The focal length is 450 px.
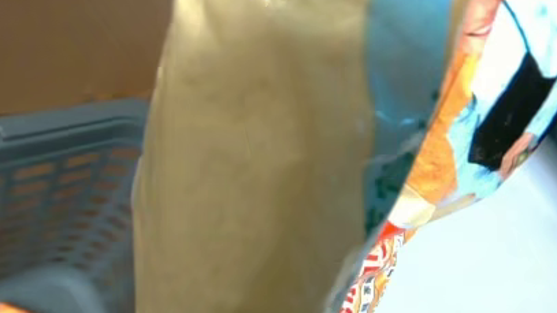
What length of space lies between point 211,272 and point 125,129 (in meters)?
0.284

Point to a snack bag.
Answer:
[271,138]

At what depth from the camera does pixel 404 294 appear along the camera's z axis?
0.644 metres

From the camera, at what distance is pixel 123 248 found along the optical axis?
0.434 metres

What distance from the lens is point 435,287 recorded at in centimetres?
61.4

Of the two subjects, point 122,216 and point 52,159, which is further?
point 122,216

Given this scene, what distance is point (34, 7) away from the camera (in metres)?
0.435

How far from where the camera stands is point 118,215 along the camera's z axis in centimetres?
41.1

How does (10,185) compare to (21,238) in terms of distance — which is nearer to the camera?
(10,185)

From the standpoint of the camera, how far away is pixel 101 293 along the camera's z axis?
47.1 centimetres

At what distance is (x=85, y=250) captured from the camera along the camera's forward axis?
17.68 inches

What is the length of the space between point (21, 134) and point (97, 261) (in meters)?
0.236

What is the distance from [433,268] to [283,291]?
1.963 feet

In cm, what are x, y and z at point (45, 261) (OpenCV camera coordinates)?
(-23.6, 10.7, 43.7)

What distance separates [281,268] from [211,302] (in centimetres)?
1.2

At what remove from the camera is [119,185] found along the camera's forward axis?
1.253ft

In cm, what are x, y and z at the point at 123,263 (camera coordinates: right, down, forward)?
(-15.6, 10.7, 44.1)

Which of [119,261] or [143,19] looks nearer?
[119,261]
